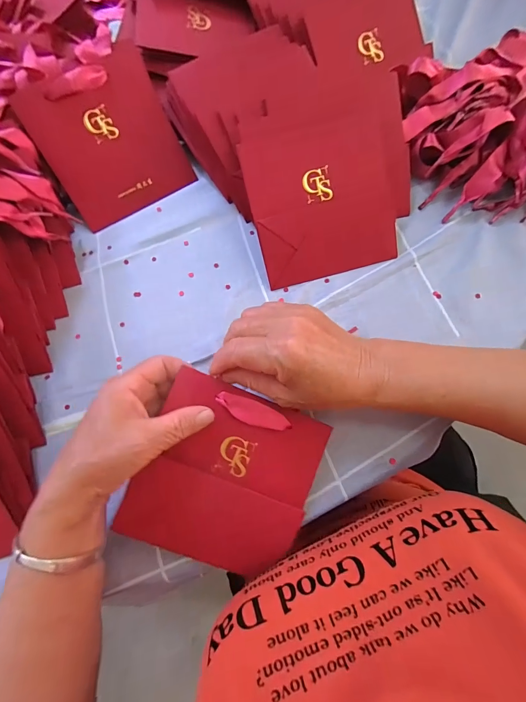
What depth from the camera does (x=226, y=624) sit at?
0.21 meters

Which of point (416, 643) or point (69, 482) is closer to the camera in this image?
point (416, 643)

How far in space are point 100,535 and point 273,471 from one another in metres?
0.14

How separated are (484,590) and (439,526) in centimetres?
4.0

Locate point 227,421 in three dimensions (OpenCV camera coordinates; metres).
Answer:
(-0.029, 0.056, 0.258)

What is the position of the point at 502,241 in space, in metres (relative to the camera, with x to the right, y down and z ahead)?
(0.255, -0.117, 0.343)

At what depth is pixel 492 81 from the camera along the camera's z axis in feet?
1.11

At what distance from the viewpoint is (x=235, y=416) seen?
0.845 ft

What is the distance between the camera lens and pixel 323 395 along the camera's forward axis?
0.22 metres

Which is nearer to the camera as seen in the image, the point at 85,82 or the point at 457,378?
the point at 457,378

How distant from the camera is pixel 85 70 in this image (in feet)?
1.10

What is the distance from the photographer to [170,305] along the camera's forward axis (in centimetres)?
34.5

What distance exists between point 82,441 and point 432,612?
0.24 meters

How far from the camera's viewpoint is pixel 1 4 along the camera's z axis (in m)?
0.41

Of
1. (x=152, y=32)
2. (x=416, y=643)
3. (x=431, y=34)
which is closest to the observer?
(x=416, y=643)

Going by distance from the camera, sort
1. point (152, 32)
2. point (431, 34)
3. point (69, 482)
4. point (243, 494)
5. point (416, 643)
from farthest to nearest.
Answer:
point (431, 34) > point (152, 32) > point (243, 494) > point (69, 482) > point (416, 643)

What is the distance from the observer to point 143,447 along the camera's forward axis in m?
0.22

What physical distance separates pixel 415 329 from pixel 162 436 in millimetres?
255

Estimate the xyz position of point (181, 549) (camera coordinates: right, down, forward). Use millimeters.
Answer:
(-64, 157, 255)

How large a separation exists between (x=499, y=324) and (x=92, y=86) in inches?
19.07

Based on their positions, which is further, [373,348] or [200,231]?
[200,231]

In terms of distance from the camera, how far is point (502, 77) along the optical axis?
0.35m

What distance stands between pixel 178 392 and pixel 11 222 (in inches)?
8.92
